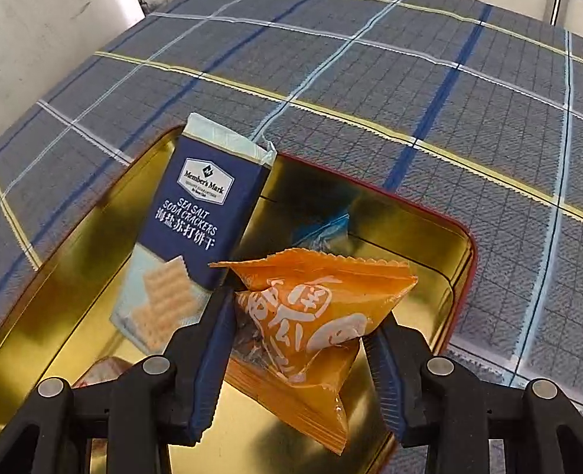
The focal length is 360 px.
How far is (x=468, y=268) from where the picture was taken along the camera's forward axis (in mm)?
127

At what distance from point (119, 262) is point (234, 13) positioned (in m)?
0.35

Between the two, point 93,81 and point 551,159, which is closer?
point 551,159

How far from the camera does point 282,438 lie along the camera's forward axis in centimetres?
15.2

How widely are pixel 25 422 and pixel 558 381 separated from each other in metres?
0.21

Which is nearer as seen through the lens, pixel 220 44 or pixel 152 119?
pixel 152 119

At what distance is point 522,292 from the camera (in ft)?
0.53

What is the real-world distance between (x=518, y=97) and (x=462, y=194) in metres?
0.12

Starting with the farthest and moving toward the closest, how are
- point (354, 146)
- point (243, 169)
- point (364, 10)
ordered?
point (364, 10), point (354, 146), point (243, 169)

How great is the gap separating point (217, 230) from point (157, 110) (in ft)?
0.65

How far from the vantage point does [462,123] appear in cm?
22.9

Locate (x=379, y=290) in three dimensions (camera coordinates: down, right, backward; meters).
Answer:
(0.015, 0.023, -0.095)

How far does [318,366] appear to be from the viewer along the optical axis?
103 mm

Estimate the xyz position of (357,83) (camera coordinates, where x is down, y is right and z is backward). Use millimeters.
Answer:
(-122, 53, -269)

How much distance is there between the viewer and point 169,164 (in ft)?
0.56

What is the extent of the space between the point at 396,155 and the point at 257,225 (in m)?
0.10

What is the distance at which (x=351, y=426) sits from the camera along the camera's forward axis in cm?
14.8

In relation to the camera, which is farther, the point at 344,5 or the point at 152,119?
the point at 344,5

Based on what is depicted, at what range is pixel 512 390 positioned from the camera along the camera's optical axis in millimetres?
72

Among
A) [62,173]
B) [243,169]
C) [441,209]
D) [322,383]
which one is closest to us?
[322,383]

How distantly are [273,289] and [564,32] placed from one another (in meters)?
0.44

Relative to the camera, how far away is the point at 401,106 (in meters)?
0.25

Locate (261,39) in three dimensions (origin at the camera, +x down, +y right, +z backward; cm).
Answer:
(-20.1, -3.1, -33.2)
